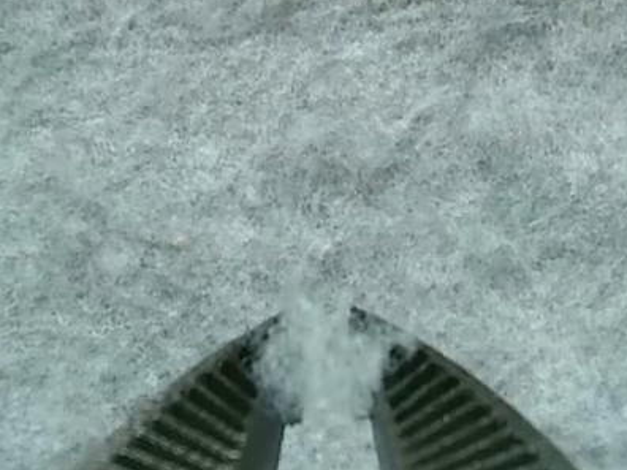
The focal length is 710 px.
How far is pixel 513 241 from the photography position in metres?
0.171

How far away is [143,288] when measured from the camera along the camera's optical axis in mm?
176

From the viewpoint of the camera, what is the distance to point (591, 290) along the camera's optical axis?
0.544 feet

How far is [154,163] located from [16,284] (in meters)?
0.045

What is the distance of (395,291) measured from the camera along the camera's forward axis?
0.170 metres

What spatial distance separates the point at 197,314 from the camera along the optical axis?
173mm

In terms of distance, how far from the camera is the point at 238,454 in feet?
0.318

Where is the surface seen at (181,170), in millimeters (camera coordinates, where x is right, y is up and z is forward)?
(-34, 17, 185)

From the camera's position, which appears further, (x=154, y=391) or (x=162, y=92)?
(x=162, y=92)

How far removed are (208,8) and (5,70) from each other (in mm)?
58

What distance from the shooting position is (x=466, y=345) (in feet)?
0.539

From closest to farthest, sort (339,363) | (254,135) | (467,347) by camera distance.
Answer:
(339,363) → (467,347) → (254,135)

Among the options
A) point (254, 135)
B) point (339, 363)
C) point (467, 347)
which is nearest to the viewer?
point (339, 363)

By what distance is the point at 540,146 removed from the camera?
0.584ft

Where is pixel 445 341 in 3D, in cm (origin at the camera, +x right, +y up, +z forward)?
(3.1, -2.5, 16.5)

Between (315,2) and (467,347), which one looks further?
(315,2)

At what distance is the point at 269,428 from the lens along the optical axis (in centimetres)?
11.2

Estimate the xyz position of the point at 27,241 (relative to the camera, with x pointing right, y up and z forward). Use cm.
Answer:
(-7.2, -0.2, 18.3)

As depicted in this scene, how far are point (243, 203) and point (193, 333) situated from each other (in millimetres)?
34

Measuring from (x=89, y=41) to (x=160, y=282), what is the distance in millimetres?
73

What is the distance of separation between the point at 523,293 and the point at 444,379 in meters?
0.066

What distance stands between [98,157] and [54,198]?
15 millimetres

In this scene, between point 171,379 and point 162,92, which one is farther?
point 162,92
